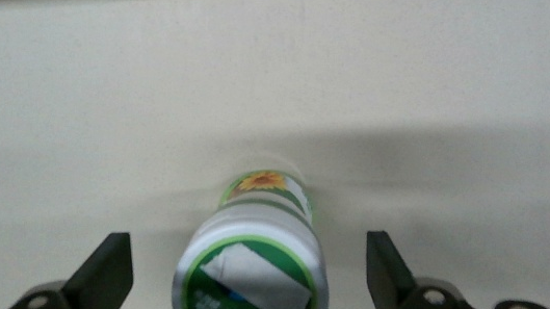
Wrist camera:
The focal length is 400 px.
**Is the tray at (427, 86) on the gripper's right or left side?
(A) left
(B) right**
(B) right

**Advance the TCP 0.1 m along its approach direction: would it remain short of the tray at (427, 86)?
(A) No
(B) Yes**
(A) No

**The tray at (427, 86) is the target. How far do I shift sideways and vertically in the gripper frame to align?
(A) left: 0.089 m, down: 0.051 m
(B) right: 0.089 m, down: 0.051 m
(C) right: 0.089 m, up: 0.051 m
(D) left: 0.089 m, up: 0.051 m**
(C) right: 0.089 m, up: 0.051 m

